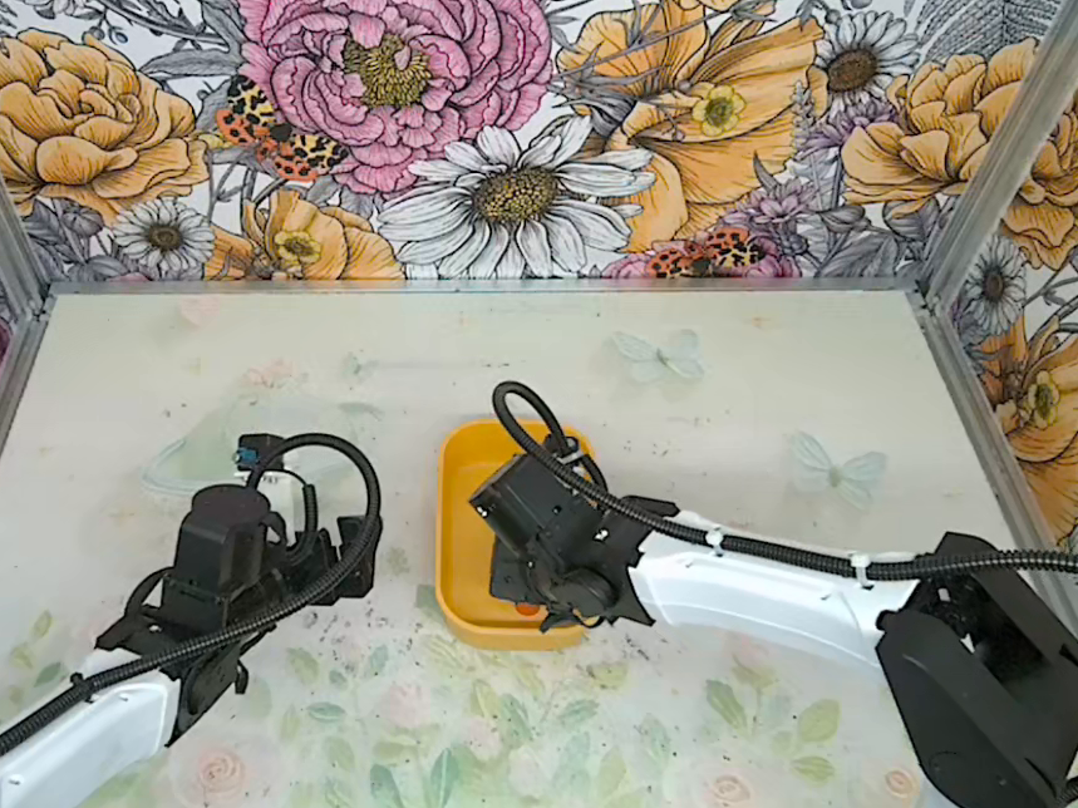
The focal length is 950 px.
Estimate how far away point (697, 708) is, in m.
0.896
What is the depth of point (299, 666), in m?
0.912
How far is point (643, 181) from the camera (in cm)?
116.1
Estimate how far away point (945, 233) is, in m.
1.223
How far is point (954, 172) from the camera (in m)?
1.152
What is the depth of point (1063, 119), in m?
1.036
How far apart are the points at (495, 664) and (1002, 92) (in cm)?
84.0
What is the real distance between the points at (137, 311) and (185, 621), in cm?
65.1
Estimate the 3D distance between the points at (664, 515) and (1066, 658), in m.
0.238
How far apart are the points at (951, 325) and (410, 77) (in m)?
0.785
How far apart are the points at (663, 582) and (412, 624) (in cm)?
38.4
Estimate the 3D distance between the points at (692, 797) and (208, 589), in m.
0.474
